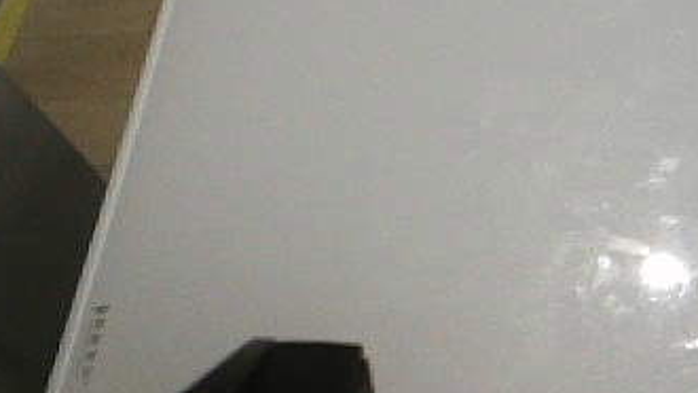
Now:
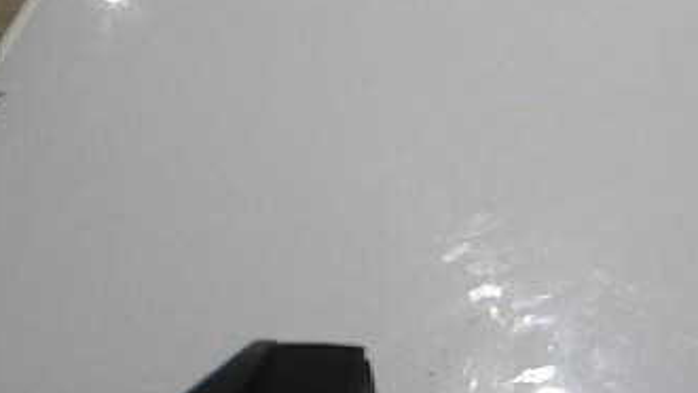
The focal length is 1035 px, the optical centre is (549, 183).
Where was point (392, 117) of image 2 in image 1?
[485, 316]
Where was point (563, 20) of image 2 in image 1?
[651, 170]
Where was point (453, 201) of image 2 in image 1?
out of view
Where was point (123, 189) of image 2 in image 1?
out of view
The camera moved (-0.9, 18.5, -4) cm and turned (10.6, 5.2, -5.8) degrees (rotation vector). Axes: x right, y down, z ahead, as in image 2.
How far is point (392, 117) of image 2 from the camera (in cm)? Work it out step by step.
Same point in image 1: (485, 316)
Lens distortion: small
With the camera's turn undone = (485, 316) rotated by (-10.6, -5.2, 5.8) degrees = (361, 507)
Shift in y = 507 - 117 = 390 px
Pixels from centre = 507 - 183 = 324 px
Depth = (focal length × move down - pixels from centre × move ahead) / shift = (1035 × 18.5 - 324 × (-4)) / 390 = (19147.5 - (-1296)) / 390 = 20443.5 / 390 = 52.4 cm
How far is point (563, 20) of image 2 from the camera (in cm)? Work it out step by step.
Same point in image 1: (651, 170)
Lens distortion: small
With the camera's turn undone = (651, 170) rotated by (-10.6, -5.2, 5.8) degrees = (548, 368)
Shift in y = 368 - 20 = 348 px
Pixels from centre = 368 - 183 = 185 px
Depth = (focal length × move down - pixels from centre × move ahead) / shift = (1035 × 18.5 - 185 × (-4)) / 348 = (19147.5 - (-740)) / 348 = 19887.5 / 348 = 57.1 cm
